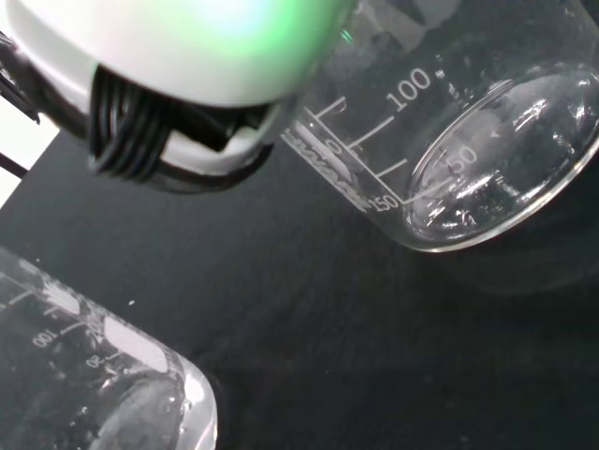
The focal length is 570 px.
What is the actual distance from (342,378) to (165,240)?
0.471ft

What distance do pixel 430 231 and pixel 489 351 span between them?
0.121ft

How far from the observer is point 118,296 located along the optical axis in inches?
10.02

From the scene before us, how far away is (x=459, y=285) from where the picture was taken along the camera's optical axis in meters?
0.136

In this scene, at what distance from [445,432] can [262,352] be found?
0.215 ft

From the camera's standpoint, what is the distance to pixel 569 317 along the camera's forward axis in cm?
11.4

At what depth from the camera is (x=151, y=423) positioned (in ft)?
0.472

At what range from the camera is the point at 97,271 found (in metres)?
0.289

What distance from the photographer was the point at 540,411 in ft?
0.347

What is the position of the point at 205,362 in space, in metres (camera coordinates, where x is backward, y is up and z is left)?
(-0.182, -0.043, 0.031)

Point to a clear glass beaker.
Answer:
(459,122)

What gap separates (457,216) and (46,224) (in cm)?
34.2

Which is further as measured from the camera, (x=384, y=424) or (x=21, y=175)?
(x=21, y=175)

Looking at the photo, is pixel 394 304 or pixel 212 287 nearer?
pixel 394 304

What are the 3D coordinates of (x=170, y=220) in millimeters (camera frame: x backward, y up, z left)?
(-272, 2, 62)

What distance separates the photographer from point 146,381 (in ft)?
0.482

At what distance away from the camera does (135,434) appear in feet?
0.459

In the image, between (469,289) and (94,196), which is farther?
(94,196)
